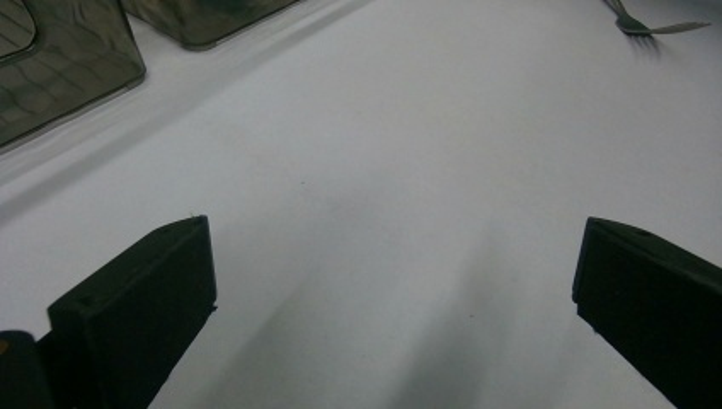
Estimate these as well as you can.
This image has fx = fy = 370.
- farther from lens, the spot at pixel (445, 123) or the spot at pixel (77, 208): the spot at pixel (445, 123)
- farther from lens, the spot at pixel (496, 149) or the spot at pixel (683, 389): the spot at pixel (496, 149)
- the spot at pixel (584, 215) camera distance: 16 cm
- camera depth of the spot at pixel (106, 181): 14 cm
- lens-to-spot at pixel (331, 273) distance: 13 cm
